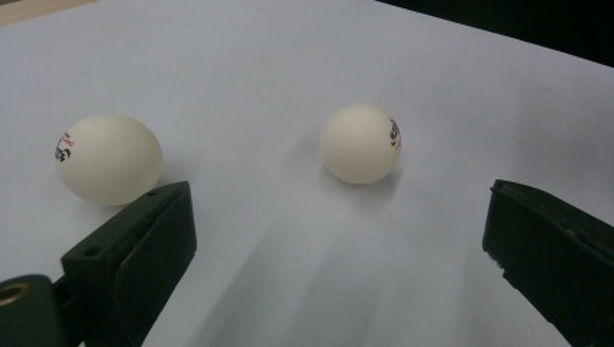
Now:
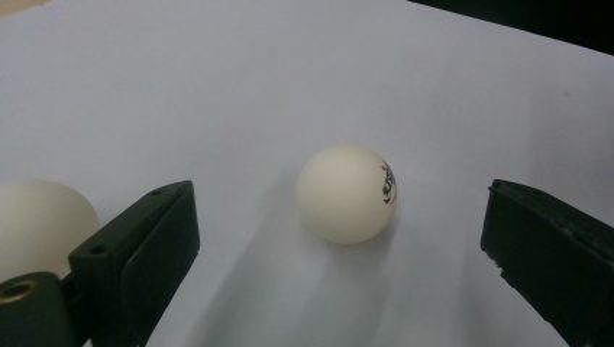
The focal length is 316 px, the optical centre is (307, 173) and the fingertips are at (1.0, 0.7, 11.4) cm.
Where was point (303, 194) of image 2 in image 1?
[326, 142]
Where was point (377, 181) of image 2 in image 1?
[385, 129]
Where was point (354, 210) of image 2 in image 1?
[367, 150]
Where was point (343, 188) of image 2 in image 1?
[359, 132]
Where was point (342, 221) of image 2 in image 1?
[357, 161]
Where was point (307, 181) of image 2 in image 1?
[330, 131]
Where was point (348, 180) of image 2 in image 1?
[362, 126]
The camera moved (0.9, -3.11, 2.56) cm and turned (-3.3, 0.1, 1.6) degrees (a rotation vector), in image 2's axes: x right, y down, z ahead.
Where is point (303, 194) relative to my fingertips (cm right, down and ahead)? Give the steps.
Same point in image 1: (326, 142)
Lens distortion: small
Without the rotation = (326, 142) rotated by (3.3, -0.1, -1.6) degrees = (324, 123)
Disparity in y = 123 − 194 = -71 px
Pixels from centre = 123 − 173 = -50 px
Depth = (focal length × move down − pixels from centre × move ahead) / disparity = (316 × (-3.11) − (-50) × 2.56) / (-71) = (-982.76 − (-128)) / (-71) = -854.76 / (-71) = 12.0 cm
Right of the camera = (x − centre x) × depth / focal length = (303 − 307) × 12.0 / 316 = -0.2 cm
Down from the camera = (y − centre y) × depth / focal length = (194 − 173) × 12.0 / 316 = 0.8 cm
Offset = (right, down, depth) − fingertips = (-0.2, 0.8, 12.0) − (1.0, 0.7, 11.4) = (-1.2, 0.1, 0.6) cm
Between the fingers? maybe
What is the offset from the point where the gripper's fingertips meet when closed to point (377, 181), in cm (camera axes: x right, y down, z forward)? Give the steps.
Same point in image 1: (385, 129)
Lens distortion: small
Without the rotation = (385, 129) rotated by (3.3, -0.1, -1.6) degrees = (384, 108)
Disparity in y = 108 − 181 = -73 px
Pixels from centre = 108 − 173 = -65 px
Depth = (focal length × move down − pixels from centre × move ahead) / disparity = (316 × (-3.11) − (-65) × 2.56) / (-73) = (-982.76 − (-166.4)) / (-73) = -816.36 / (-73) = 11.2 cm
Right of the camera = (x − centre x) × depth / focal length = (377 − 307) × 11.2 / 316 = 2.5 cm
Down from the camera = (y − centre y) × depth / focal length = (181 − 173) × 11.2 / 316 = 0.3 cm
Offset = (right, down, depth) − fingertips = (2.5, 0.3, 11.2) − (1.0, 0.7, 11.4) = (1.5, -0.4, -0.2) cm
Between the fingers? yes
